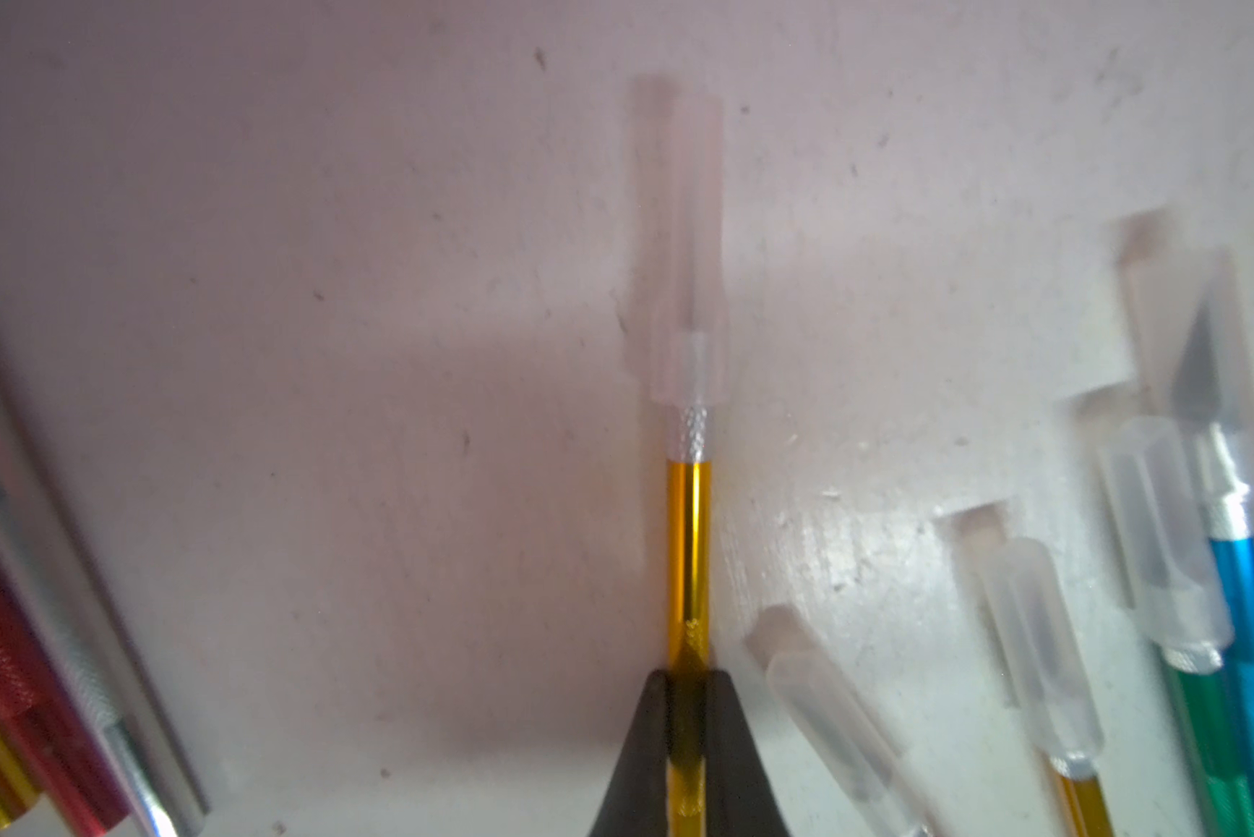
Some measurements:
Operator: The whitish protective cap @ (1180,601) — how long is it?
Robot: 0.042 metres
